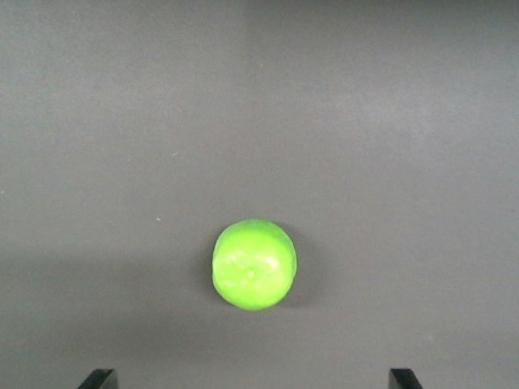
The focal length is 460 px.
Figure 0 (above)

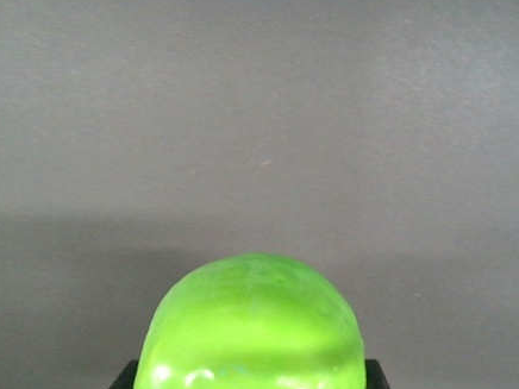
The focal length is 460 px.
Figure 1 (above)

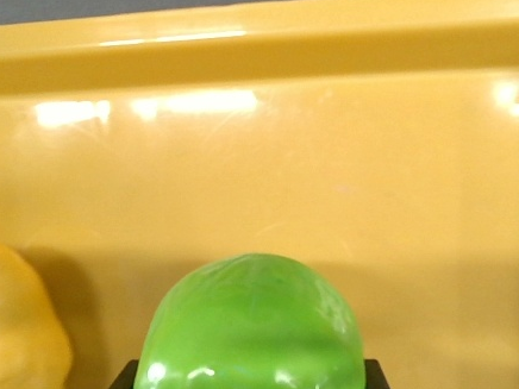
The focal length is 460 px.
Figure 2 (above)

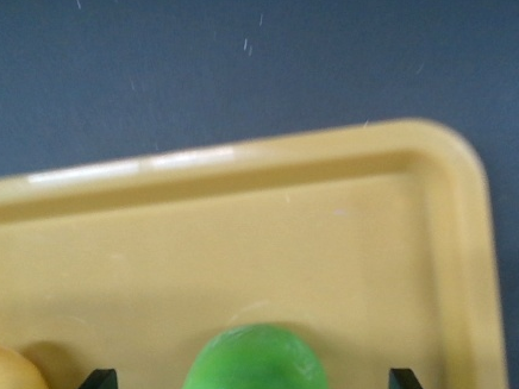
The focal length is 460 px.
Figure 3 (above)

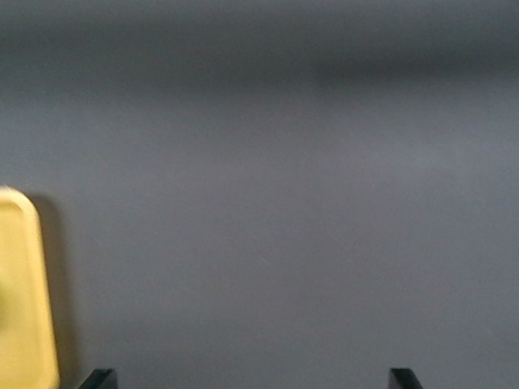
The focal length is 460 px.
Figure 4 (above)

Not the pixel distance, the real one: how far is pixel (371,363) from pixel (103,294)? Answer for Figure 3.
Approx. 0.159 m.
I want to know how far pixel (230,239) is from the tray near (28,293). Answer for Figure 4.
Approx. 0.269 m.
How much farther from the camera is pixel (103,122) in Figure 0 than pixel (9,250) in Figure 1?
0.148 m.
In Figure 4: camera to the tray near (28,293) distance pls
Approx. 0.588 m.
